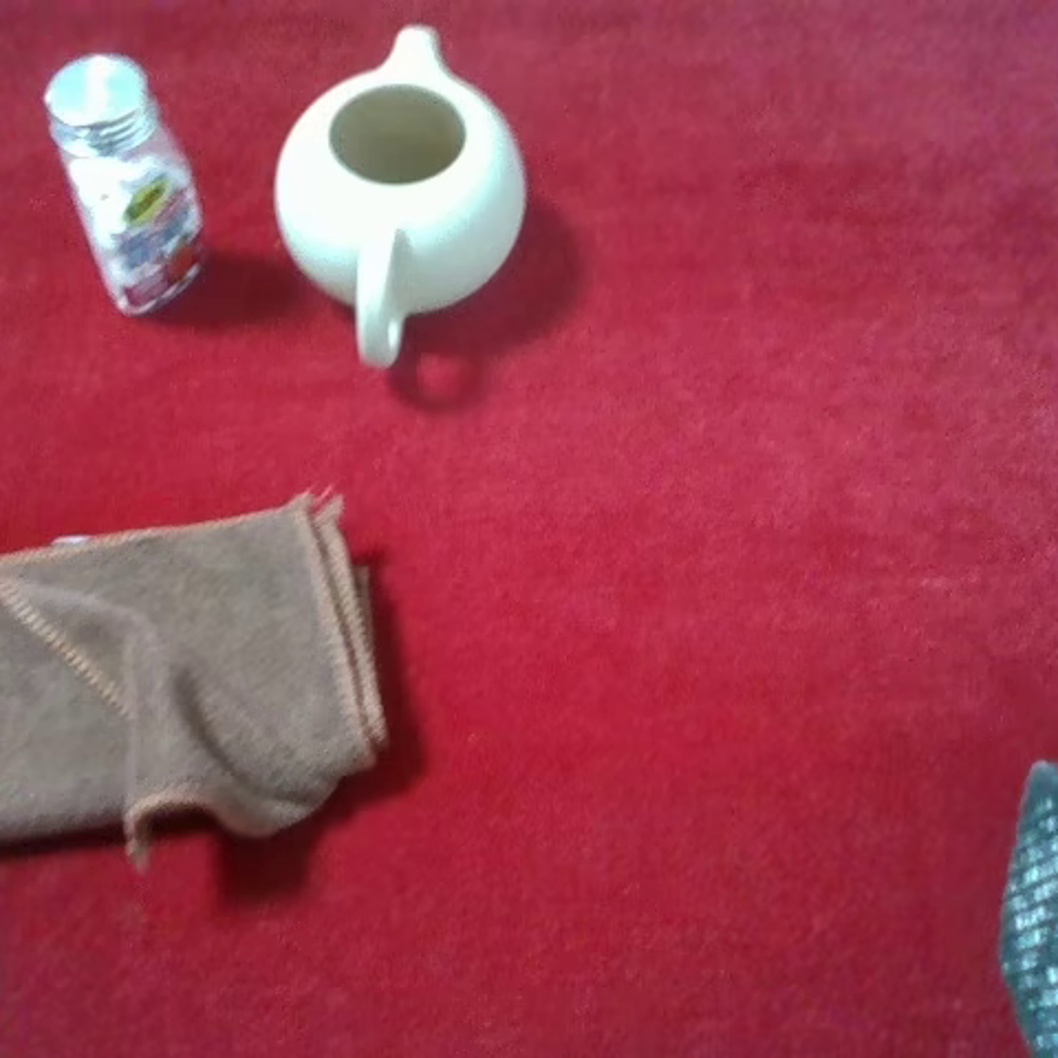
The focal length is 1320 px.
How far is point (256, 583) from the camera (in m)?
0.411
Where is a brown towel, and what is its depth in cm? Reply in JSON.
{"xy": [131, 677], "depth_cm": 37.8}
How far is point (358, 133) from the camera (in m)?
0.470
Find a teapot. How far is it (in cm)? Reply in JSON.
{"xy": [400, 175], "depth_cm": 48.9}
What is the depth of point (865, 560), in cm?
43.7
